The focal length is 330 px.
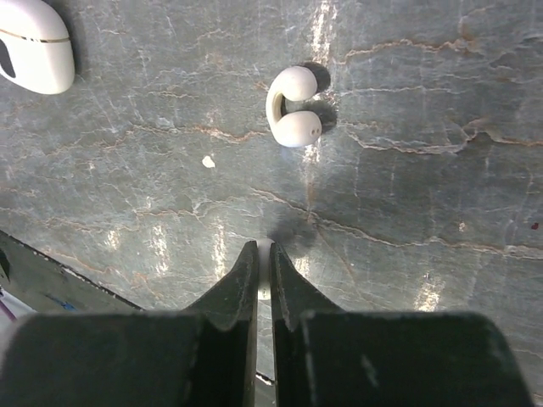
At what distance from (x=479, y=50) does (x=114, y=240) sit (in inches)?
9.36

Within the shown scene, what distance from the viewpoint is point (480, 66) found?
0.094 metres

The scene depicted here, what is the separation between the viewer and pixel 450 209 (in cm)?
11.6

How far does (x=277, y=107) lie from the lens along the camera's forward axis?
125mm

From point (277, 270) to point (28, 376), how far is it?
8.1cm

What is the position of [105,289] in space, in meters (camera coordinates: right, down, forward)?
(-0.144, 0.075, 0.289)

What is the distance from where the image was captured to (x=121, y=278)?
263mm

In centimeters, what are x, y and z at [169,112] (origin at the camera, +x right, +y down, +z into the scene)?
(-4.8, -4.4, 15.9)

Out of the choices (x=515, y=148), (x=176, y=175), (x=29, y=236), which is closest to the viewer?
(x=515, y=148)

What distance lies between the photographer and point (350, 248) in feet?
0.472

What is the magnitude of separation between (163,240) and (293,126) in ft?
0.430

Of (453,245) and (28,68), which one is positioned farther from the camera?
(28,68)

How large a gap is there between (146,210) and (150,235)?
0.063ft

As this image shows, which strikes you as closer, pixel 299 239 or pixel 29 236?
pixel 299 239

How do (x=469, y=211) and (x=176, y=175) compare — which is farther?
(x=176, y=175)

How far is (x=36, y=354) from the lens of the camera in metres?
0.032

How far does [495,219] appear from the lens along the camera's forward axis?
110 millimetres

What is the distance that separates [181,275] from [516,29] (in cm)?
20.3

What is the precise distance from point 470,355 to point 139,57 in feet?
0.547

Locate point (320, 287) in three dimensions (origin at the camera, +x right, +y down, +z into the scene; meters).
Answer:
(0.025, 0.041, 0.163)

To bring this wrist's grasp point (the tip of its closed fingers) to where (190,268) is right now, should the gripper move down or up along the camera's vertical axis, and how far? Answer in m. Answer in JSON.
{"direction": "down", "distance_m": 0.020}

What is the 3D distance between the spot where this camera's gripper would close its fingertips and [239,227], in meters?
0.028

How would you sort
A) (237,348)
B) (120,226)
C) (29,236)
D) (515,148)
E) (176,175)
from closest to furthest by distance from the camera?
(237,348), (515,148), (176,175), (120,226), (29,236)

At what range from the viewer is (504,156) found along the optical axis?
10.1cm

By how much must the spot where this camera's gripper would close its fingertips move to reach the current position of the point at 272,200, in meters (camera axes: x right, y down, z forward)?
(0.003, -0.022, 0.004)

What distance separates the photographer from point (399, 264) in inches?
5.34

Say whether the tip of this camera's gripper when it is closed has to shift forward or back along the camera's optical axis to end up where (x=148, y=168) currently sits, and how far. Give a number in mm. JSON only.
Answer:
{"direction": "forward", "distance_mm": 36}
